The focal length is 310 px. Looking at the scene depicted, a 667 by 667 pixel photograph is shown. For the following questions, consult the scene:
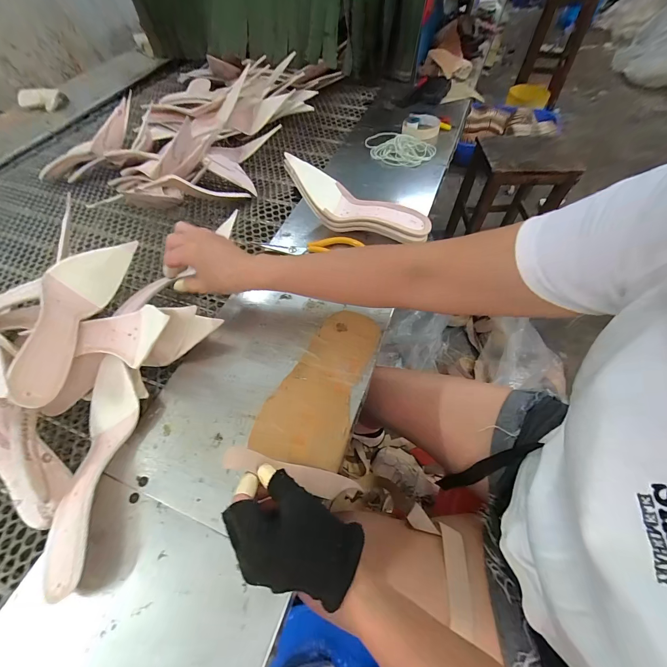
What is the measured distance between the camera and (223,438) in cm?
35.2

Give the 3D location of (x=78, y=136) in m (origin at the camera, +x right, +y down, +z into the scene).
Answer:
(-0.656, -0.508, 0.793)

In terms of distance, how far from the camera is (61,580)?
26.6 cm

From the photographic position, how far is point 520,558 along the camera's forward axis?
0.325 m

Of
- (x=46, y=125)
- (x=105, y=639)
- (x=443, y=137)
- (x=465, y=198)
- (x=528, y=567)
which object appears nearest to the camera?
(x=105, y=639)

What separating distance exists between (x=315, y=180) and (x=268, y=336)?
283 millimetres

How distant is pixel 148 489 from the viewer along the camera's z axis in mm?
325

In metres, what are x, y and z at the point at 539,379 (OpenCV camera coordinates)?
(0.661, 0.148, 0.988)

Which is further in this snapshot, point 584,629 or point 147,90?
point 147,90

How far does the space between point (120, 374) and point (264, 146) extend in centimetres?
59.1

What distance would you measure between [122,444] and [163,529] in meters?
0.104

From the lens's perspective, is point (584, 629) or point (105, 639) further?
point (105, 639)

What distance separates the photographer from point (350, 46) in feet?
2.645

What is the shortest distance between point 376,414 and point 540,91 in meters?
2.648

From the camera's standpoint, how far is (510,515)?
0.361m

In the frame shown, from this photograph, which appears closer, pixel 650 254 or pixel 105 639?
pixel 650 254

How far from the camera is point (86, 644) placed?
26.3 cm

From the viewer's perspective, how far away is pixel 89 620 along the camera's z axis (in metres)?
0.272

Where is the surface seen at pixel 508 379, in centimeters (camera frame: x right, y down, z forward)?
(52.2, 13.7, 91.9)

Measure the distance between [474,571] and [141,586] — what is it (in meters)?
0.364

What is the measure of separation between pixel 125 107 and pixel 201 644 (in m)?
0.875

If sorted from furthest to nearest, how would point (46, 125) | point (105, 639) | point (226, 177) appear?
point (46, 125) → point (226, 177) → point (105, 639)

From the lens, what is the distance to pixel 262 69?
2.700 feet
